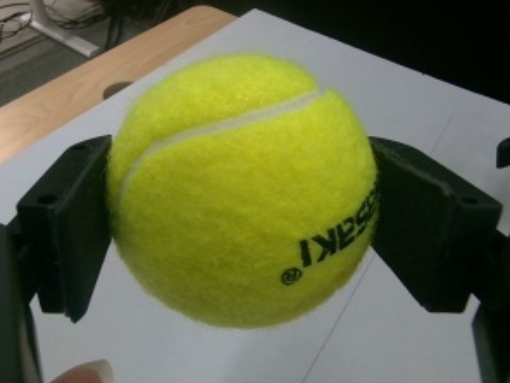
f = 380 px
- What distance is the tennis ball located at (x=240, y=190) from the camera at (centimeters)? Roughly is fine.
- Maybe 8 cm.
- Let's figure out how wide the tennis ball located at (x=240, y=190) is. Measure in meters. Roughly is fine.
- Best guess: 0.07 m.
